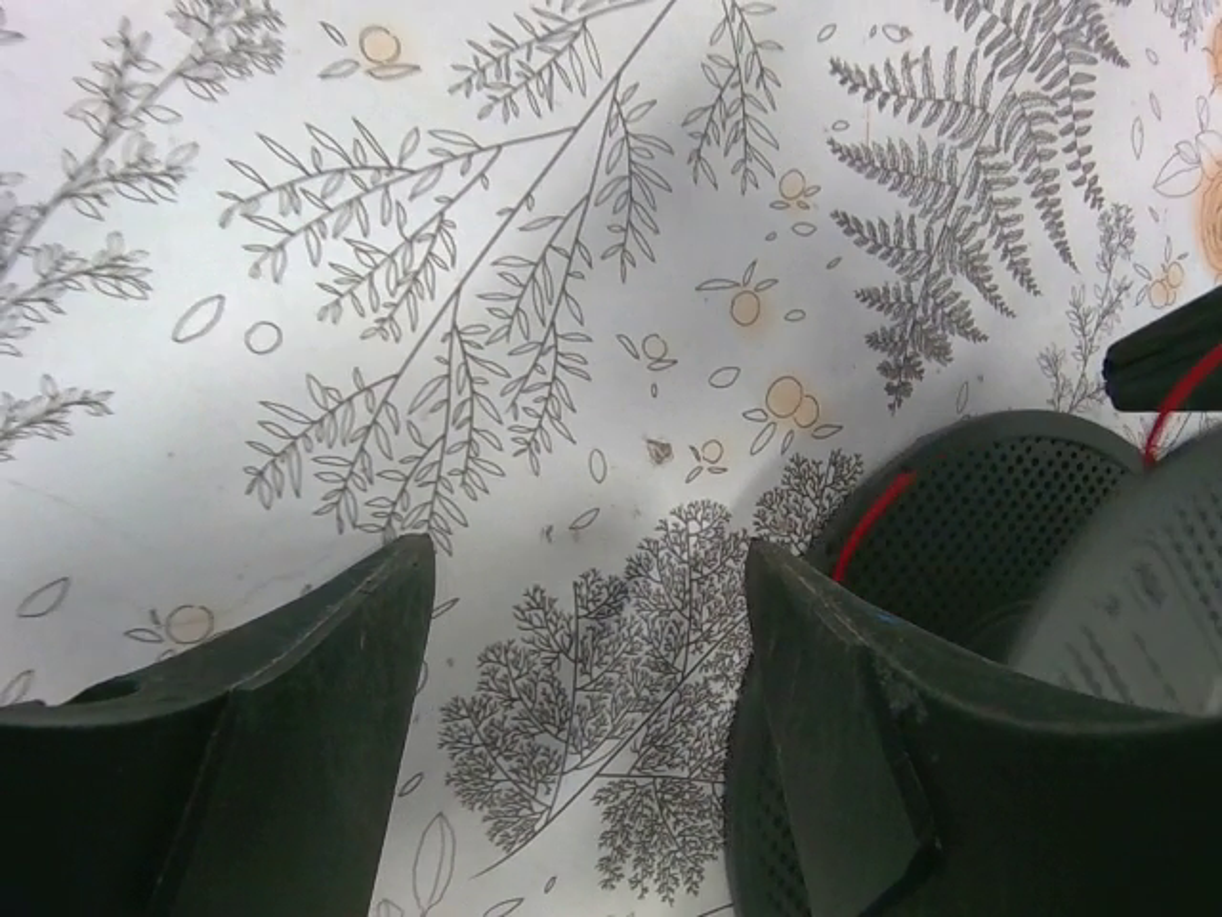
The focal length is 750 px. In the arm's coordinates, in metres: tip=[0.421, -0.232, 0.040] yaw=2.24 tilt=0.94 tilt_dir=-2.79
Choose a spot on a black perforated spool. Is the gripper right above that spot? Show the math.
Black perforated spool: pixel (1007, 486)
Where the gripper would land: (559, 546)
Gap right in the picture ≈ 0.130 m
Gap up in the picture ≈ 0.012 m
Picture right, in the arm's axes = (cos(yaw), sin(yaw)) = (cos(2.24), sin(2.24)) = (-0.620, 0.784)
Picture up, in the arm's axes = (-sin(yaw), cos(yaw)) = (-0.784, -0.620)
Move = gap right * picture right + gap up * picture up = 0.130 * (-0.620, 0.784) + 0.012 * (-0.784, -0.620) = (-0.090, 0.094) m
Goal = tip + move = (0.421, -0.232) + (-0.090, 0.094) = (0.331, -0.138) m
Length of the move = sqrt((-0.090)^2 + 0.094^2) = 0.130 m
Lined up (within 0.02 m)? 0.130 >= 0.02, so no
